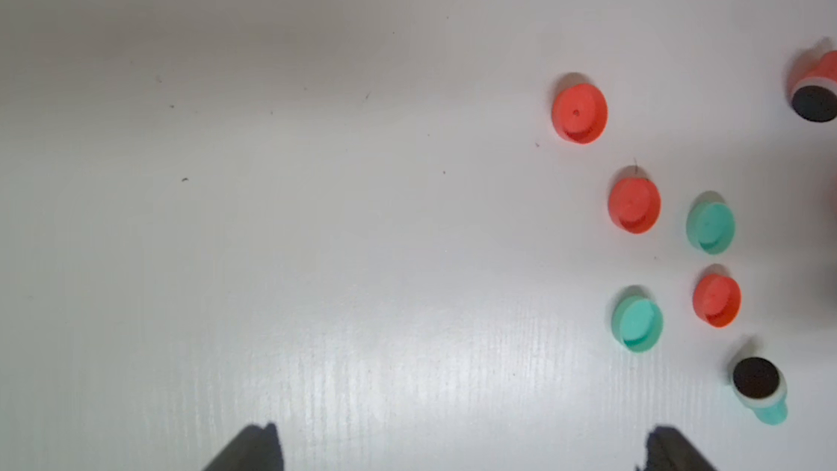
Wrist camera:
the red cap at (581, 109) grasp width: 27 mm.
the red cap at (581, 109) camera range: 239 mm.
